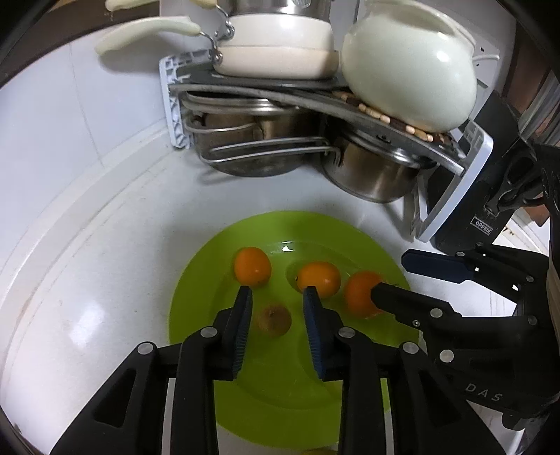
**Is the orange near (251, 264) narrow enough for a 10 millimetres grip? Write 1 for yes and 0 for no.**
0

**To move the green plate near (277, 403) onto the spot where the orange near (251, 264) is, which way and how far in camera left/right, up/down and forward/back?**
21 millimetres left, 104 millimetres up, 48 millimetres forward

